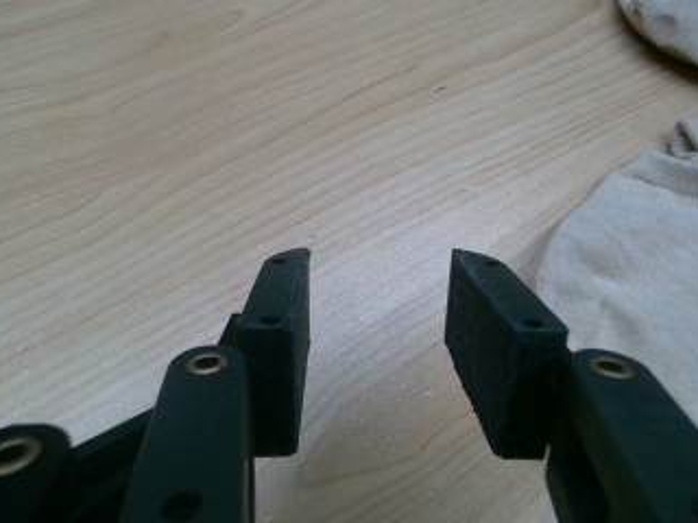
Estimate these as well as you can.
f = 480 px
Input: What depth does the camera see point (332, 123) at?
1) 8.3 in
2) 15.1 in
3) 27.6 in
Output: 1
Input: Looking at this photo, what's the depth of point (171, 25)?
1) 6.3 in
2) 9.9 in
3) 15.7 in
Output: 2
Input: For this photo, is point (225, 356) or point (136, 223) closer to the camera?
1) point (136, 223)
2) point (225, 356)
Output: 2
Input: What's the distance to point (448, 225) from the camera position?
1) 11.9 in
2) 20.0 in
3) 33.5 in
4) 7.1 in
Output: 4
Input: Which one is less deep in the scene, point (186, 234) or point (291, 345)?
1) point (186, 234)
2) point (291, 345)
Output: 2
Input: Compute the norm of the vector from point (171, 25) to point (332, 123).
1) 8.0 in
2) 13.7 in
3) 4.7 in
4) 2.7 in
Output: 3
